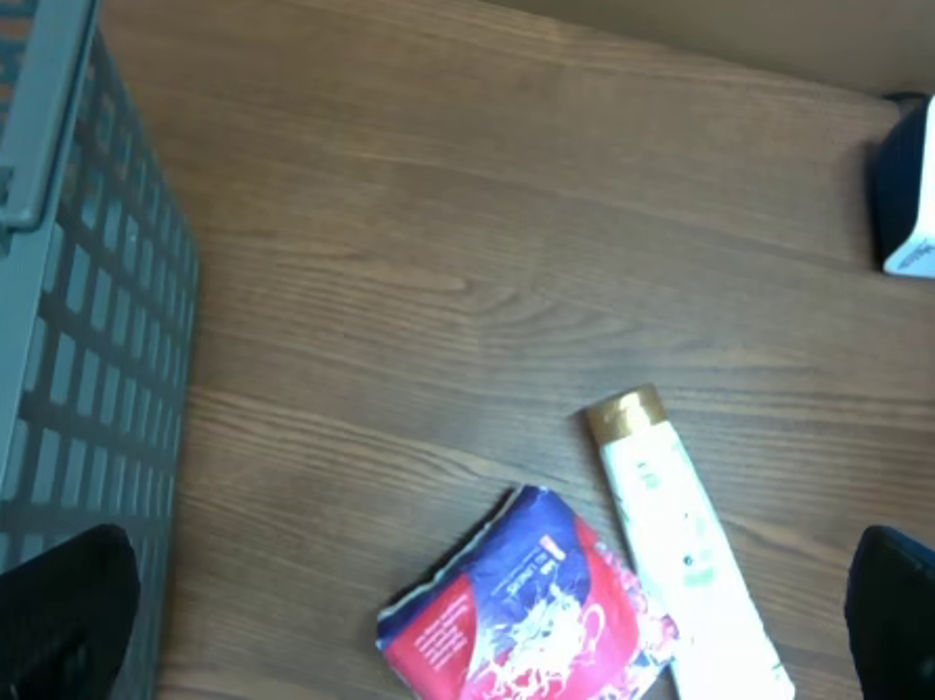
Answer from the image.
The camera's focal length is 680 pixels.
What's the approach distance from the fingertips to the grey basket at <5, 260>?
12 cm
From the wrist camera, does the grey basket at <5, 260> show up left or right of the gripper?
left
